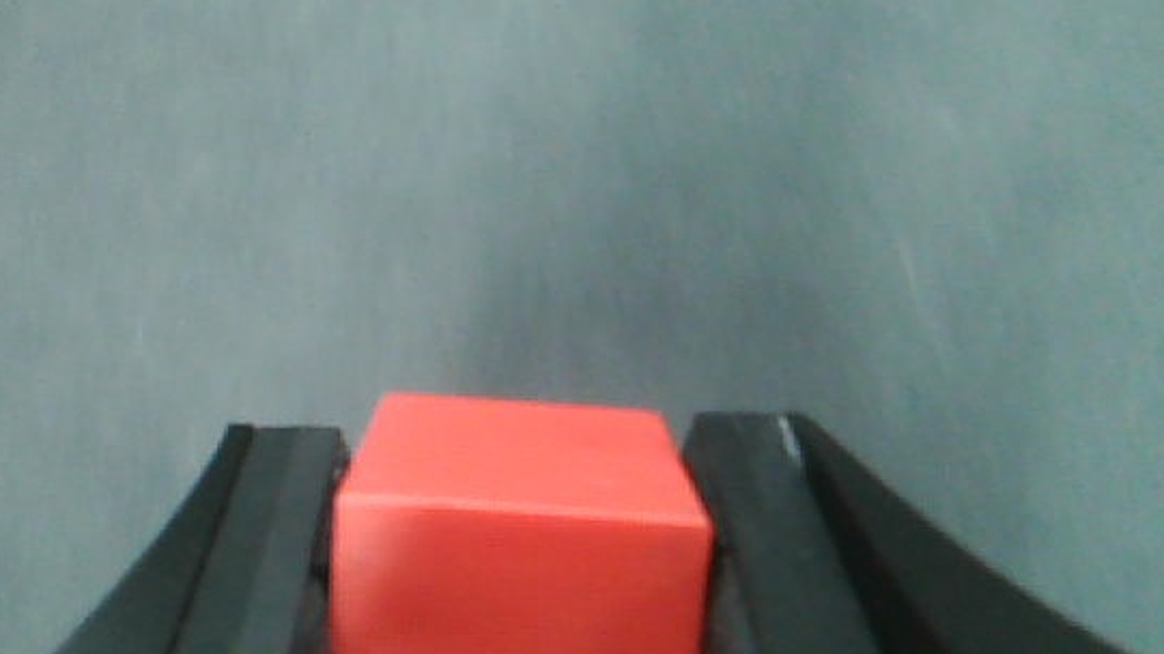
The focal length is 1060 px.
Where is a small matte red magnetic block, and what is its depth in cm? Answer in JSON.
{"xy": [519, 545], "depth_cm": 9.4}
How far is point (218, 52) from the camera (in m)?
0.287
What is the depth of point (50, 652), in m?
0.246
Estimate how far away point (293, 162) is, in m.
0.279
